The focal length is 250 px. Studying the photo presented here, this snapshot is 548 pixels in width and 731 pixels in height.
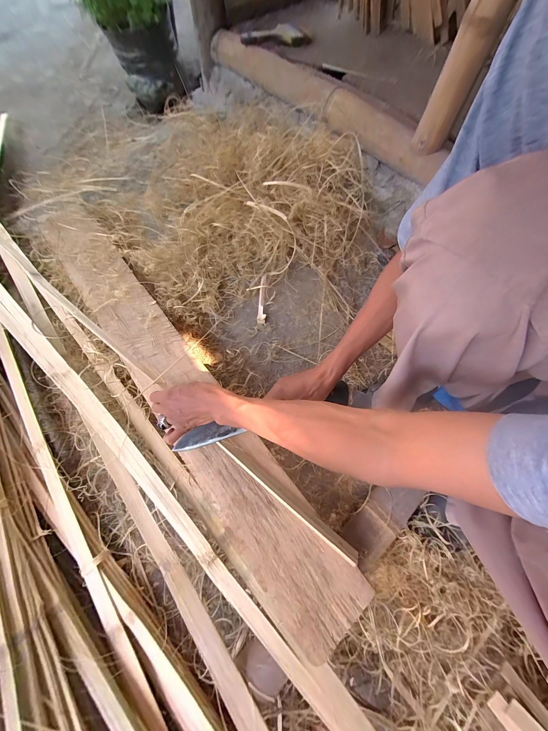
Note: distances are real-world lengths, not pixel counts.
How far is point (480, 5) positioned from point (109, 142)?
1.097 metres

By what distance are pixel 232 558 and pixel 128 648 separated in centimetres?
19.7

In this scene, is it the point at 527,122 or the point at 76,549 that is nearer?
the point at 527,122

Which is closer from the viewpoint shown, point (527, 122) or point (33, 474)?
point (527, 122)

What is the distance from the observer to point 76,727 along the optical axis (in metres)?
0.337

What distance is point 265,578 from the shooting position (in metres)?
0.357

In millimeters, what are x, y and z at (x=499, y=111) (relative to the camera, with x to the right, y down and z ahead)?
(182, -205, 200)

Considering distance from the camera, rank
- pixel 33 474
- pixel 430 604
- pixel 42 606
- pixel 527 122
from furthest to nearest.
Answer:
pixel 33 474
pixel 430 604
pixel 42 606
pixel 527 122

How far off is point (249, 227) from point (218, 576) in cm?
73.8

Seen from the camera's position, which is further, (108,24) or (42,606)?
(108,24)

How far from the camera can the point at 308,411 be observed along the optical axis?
28.5 cm

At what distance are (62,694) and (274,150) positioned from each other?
3.735 ft

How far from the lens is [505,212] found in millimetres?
135

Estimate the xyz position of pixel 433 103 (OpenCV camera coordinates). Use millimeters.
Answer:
(328, -539, 510)

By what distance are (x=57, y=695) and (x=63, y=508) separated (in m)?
0.237

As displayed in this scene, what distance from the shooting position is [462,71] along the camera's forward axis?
45.8 centimetres

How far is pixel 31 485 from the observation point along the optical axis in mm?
460

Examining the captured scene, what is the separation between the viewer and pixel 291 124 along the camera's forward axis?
0.680 m

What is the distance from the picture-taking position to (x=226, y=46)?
0.733m

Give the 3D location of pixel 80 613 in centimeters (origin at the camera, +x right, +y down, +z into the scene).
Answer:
(-31.1, 39.9, 39.9)

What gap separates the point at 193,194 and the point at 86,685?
978 millimetres

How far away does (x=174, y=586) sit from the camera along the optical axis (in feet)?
1.324

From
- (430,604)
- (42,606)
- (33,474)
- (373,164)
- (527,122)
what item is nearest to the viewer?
(527,122)
